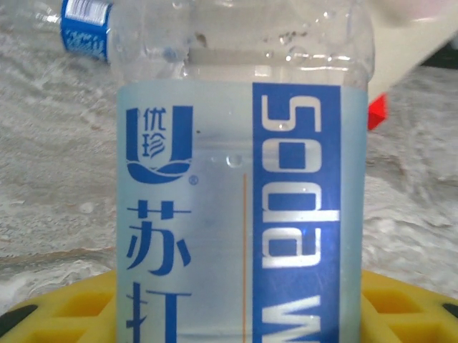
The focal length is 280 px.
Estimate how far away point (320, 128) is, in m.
0.051
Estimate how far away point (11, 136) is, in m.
0.254
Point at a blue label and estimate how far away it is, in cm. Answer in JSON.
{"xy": [296, 118], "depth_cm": 5.0}
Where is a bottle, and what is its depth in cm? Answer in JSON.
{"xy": [242, 93], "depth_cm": 4.8}
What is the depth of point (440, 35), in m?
0.190
